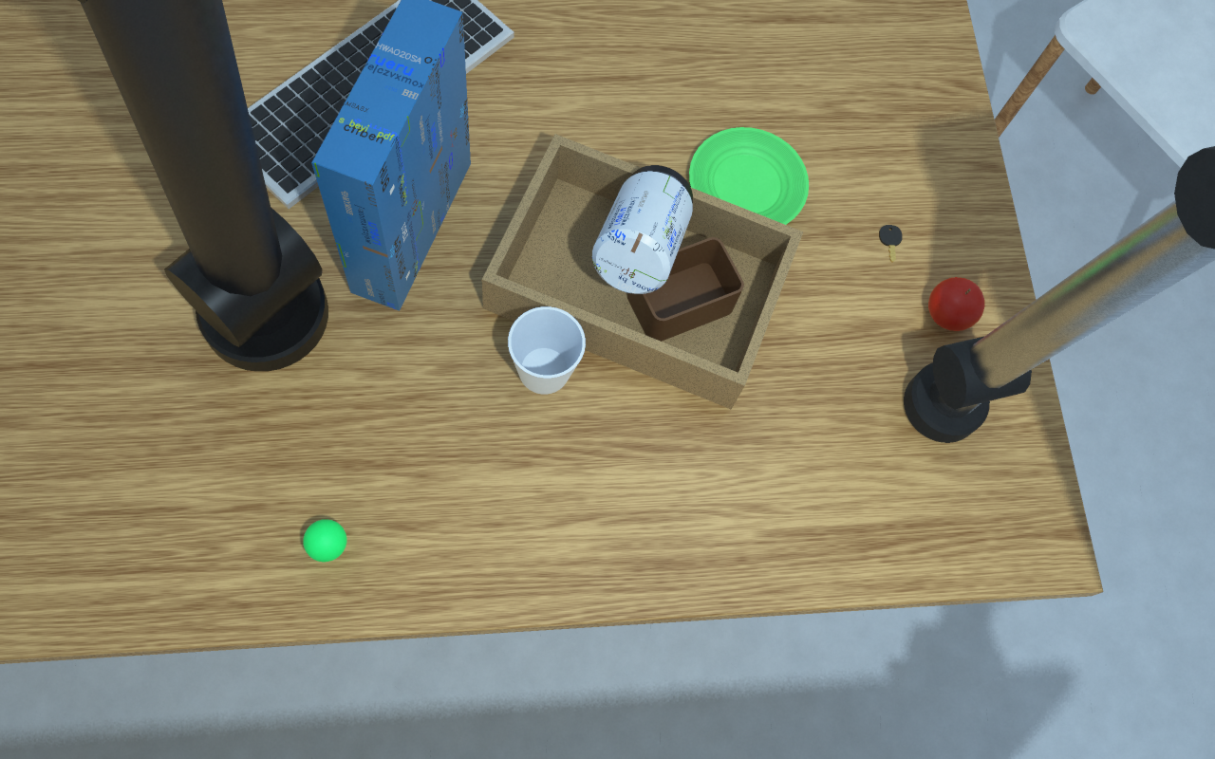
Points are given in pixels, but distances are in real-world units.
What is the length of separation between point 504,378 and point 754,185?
1.271 ft

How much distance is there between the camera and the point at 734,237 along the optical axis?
1.271 meters

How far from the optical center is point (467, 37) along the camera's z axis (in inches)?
53.14

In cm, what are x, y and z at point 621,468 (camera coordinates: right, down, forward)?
(1.5, 9.6, 118.8)

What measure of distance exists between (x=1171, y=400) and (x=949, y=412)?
1195mm

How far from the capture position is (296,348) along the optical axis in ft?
3.842

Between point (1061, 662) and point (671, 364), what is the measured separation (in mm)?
1174

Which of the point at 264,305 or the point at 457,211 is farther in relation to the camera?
the point at 457,211

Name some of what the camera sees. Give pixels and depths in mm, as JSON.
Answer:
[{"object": "jar", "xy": [644, 230], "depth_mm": 1116}, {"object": "box", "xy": [398, 151], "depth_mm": 1015}]

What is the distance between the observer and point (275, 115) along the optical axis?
1.288 m

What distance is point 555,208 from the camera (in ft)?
4.237

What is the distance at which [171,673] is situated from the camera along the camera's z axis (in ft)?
5.922

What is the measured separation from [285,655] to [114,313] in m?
0.823

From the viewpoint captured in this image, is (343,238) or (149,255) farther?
(149,255)

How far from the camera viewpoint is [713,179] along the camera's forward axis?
1.322 meters

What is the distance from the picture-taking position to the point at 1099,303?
0.891 meters

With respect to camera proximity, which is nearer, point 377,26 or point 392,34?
point 392,34

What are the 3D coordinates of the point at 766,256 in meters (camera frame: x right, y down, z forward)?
(0.185, -0.143, 1.280)
